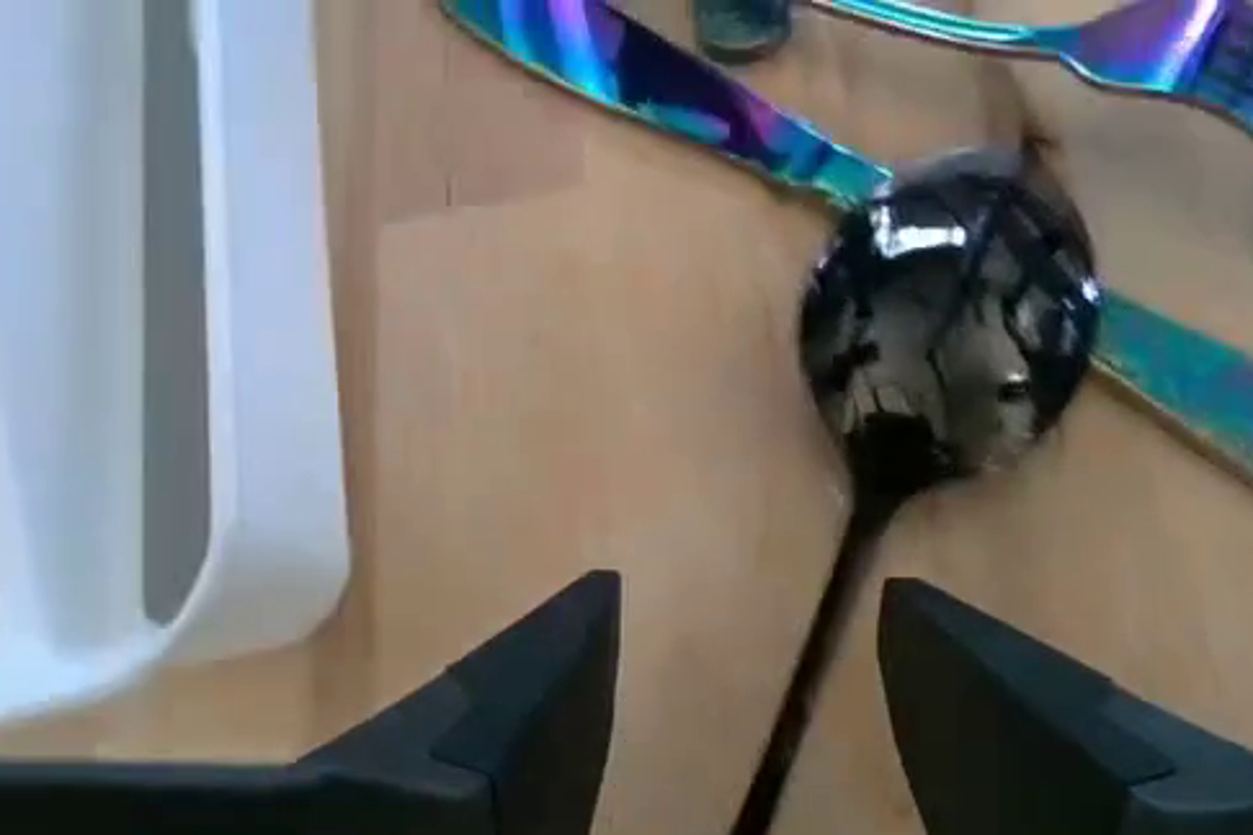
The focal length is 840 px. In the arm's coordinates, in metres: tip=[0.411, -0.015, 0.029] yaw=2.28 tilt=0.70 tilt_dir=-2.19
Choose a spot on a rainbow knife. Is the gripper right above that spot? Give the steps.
Rainbow knife: at (1238, 400)
Going straight down, the gripper lands at: (772, 643)
Error right in the picture ≈ 0.077 m
Error up in the picture ≈ 0.036 m
Picture right, in the arm's axes = (cos(yaw), sin(yaw)) = (cos(2.28), sin(2.28)) = (-0.651, 0.759)
Picture up, in the arm's axes = (-sin(yaw), cos(yaw)) = (-0.759, -0.651)
Move = error right × picture right + error up × picture up = 0.077 × (-0.651, 0.759) + 0.036 × (-0.759, -0.651) = (-0.077, 0.035) m
Target = tip + move = (0.411, -0.015) + (-0.077, 0.035) = (0.334, 0.020) m
Length of the move = √((-0.077)² + 0.035²) = 0.085 m
Lined up (within 0.02 m)? 0.085 ≥ 0.02, so no
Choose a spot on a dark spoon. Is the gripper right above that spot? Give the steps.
Dark spoon: at (952, 326)
Going straight down, the gripper lands at: (772, 643)
Error right in the picture ≈ 0.031 m
Error up in the picture ≈ 0.043 m
Picture right, in the arm's axes = (cos(yaw), sin(yaw)) = (cos(2.28), sin(2.28)) = (-0.651, 0.759)
Picture up, in the arm's axes = (-sin(yaw), cos(yaw)) = (-0.759, -0.651)
Move = error right × picture right + error up × picture up = 0.031 × (-0.651, 0.759) + 0.043 × (-0.759, -0.651) = (-0.053, -0.004) m
Target = tip + move = (0.411, -0.015) + (-0.053, -0.004) = (0.358, -0.019) m
Length of the move = √((-0.053)² + (-0.004)²) = 0.053 m
Lined up (within 0.02 m)? 0.053 ≥ 0.02, so no
